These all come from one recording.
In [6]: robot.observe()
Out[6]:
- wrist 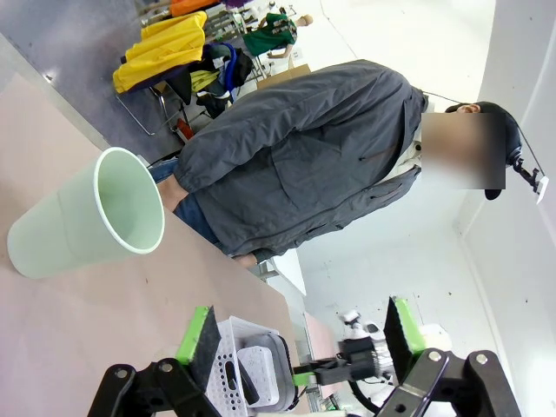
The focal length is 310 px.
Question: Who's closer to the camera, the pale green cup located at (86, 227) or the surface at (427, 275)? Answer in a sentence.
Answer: That would be the pale green cup located at (86, 227).

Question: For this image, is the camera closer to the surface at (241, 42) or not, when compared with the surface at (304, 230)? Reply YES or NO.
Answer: NO.

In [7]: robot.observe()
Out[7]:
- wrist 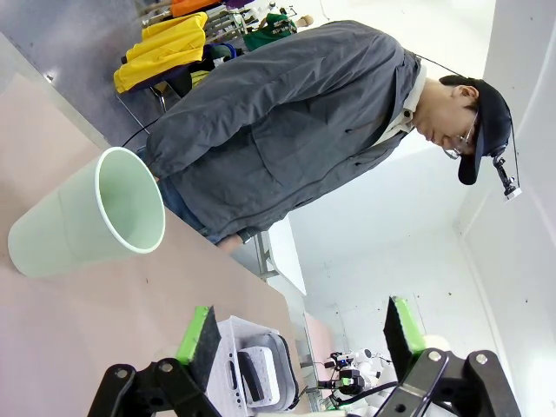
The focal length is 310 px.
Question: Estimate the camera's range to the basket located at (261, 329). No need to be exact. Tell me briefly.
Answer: Roughly 0.7 m from the viewpoint.

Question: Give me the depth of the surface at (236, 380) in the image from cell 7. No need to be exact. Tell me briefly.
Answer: Close to 0.5 m.

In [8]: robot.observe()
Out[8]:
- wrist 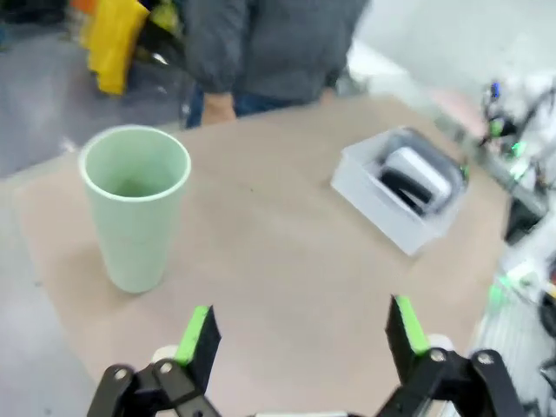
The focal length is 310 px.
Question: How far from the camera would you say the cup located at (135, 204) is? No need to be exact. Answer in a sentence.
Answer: I'd estimate 0.2 m.

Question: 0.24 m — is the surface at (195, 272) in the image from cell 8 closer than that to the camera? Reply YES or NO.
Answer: NO.

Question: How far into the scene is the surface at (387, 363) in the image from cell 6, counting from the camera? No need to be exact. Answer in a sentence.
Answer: That's 0.5 m.

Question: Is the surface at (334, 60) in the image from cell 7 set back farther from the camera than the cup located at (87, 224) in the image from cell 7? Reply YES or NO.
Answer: YES.

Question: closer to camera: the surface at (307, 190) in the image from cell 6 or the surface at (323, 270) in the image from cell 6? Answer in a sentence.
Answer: The surface at (307, 190) in the image from cell 6 sits closer.

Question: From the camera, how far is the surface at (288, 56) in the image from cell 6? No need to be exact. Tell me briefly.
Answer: Depth: 2.7 m.

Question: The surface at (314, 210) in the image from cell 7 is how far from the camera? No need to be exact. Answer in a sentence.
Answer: Its depth is about 3.3 m.

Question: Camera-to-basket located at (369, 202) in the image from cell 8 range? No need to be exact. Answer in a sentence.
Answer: I'd estimate 0.5 m.

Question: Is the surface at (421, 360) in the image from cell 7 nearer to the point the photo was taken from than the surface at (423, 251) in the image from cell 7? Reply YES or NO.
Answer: YES.

